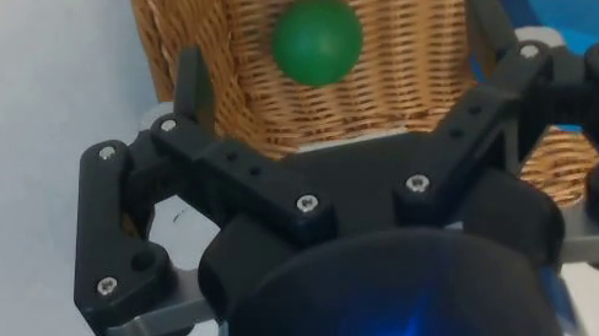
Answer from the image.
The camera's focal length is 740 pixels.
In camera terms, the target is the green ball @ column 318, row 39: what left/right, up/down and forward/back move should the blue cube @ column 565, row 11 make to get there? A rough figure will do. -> left: 4 inches, down: 0 inches, forward: 1 inch
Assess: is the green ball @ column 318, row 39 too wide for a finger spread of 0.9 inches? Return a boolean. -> true
